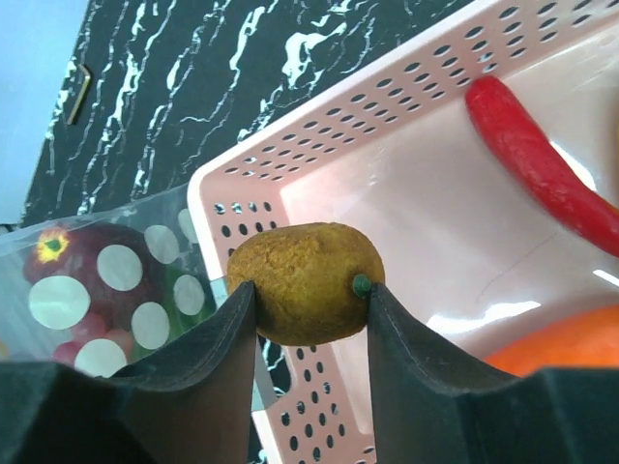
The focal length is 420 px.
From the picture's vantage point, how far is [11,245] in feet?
0.80

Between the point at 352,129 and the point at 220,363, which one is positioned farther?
the point at 352,129

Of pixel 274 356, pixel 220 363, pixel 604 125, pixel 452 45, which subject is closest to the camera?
pixel 220 363

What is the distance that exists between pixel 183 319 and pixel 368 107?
7.28 inches

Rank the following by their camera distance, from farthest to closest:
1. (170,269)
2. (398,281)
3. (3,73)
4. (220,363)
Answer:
(3,73) → (170,269) → (398,281) → (220,363)

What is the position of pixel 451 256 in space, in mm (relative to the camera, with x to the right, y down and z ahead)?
(87, 15, 256)

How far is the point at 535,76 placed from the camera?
227 mm

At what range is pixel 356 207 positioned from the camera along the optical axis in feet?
0.94

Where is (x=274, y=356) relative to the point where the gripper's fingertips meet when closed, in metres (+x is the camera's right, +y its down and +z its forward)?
(-0.030, 0.078, 0.185)

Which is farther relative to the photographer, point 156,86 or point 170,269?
point 156,86

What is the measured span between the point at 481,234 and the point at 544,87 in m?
0.09

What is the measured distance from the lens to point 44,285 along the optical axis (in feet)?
0.75

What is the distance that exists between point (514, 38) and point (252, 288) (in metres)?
0.17

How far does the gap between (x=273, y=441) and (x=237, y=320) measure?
164 mm

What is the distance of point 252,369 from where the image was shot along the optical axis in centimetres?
11.5

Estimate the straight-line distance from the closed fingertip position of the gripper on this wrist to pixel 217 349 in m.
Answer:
0.07

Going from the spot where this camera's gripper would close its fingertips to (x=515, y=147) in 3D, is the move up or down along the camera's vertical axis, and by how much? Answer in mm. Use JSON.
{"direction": "up", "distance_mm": 63}

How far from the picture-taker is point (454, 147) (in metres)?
0.25

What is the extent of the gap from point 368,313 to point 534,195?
0.429ft

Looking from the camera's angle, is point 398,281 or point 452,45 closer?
point 452,45

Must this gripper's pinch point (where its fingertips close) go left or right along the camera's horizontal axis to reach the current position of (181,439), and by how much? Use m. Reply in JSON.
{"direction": "left", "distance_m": 0.020}

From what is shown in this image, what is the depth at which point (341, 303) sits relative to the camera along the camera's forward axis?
0.13m

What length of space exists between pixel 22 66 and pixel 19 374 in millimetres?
534

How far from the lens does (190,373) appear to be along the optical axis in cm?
7.1

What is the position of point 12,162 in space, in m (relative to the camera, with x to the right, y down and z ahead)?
(-0.358, -0.083, 0.510)

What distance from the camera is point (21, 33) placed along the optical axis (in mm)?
430

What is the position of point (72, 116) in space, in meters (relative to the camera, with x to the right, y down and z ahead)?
(-0.251, -0.122, 0.447)
